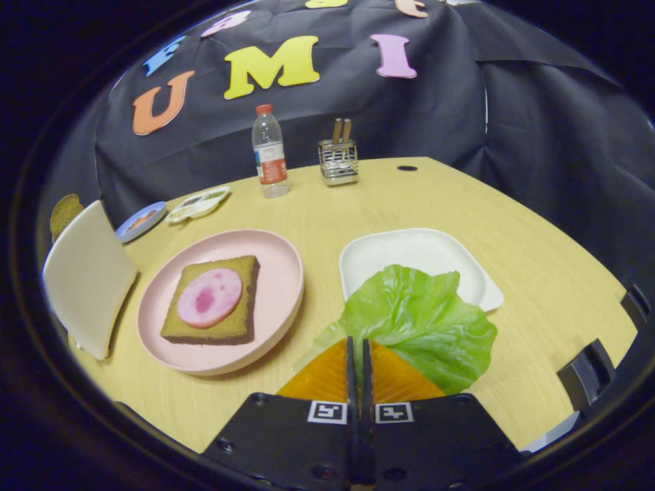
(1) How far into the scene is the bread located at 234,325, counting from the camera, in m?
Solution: Its depth is about 0.166 metres.
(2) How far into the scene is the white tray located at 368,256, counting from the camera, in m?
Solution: Its depth is about 0.242 metres.
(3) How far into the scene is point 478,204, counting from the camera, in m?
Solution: Its depth is about 0.333 metres.
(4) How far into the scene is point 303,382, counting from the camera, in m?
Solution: Its depth is about 0.087 metres.
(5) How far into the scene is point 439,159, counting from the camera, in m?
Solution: Its depth is about 0.790 metres.
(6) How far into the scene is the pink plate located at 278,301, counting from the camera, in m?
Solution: Its depth is about 0.200 metres.
